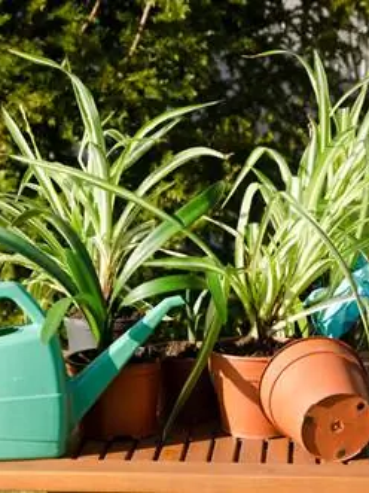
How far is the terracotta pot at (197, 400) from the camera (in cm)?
202.5
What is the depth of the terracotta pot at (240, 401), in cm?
192.7
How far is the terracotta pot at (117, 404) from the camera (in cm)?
192.8
